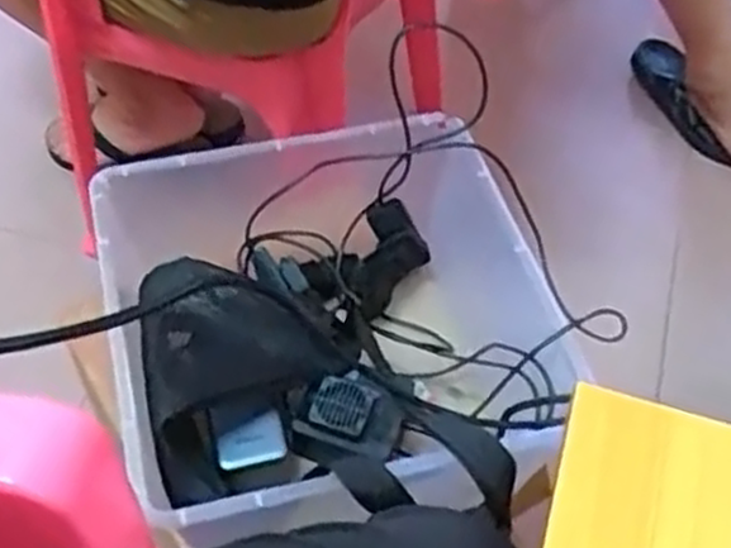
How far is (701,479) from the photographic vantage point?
0.417 meters

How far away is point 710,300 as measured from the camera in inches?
46.51

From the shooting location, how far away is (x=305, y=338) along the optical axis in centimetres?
69.3

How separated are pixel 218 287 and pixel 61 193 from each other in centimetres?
85.5

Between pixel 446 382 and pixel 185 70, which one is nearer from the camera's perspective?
pixel 446 382

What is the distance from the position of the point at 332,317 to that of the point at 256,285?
66 mm

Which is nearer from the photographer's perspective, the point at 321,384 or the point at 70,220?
the point at 321,384

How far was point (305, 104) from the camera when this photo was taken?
89.0 cm

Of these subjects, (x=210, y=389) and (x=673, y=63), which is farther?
(x=673, y=63)

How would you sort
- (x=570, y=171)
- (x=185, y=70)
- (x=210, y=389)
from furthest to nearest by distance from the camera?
1. (x=570, y=171)
2. (x=185, y=70)
3. (x=210, y=389)

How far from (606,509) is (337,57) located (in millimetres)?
566

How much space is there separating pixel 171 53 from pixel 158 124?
10.06 inches

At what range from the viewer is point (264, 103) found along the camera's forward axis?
2.888 feet

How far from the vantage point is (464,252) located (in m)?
0.748

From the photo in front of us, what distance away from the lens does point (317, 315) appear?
2.346 ft

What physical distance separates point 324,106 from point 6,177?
785 millimetres

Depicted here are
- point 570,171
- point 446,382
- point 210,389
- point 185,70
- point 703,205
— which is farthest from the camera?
point 570,171

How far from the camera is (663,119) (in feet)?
4.092

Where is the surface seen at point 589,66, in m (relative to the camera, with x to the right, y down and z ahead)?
(0.326, -0.303, 1.342)

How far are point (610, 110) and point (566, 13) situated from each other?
18.9 centimetres

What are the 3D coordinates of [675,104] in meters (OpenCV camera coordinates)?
(0.416, -0.228, 1.243)

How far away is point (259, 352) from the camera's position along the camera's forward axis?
68.3 cm

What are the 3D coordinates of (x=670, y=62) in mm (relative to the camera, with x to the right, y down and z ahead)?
(414, -287, 1256)
